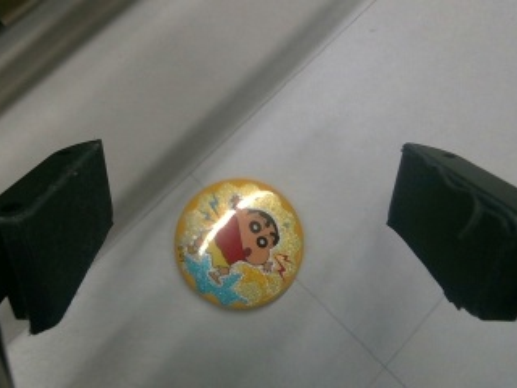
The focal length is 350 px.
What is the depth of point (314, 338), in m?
0.116
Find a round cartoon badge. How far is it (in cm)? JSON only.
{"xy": [238, 243], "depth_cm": 11.8}
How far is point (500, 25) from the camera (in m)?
0.141
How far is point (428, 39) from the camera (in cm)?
14.0
